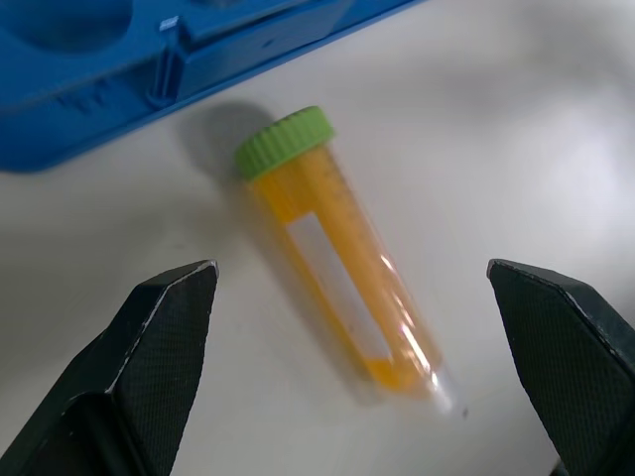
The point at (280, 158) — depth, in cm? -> 13.0
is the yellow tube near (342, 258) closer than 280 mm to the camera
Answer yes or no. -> yes
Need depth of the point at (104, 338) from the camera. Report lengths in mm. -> 64
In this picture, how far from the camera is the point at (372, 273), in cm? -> 15.0
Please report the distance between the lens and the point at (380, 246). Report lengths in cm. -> 17.1
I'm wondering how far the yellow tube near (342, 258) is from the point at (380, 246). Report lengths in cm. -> 3.4
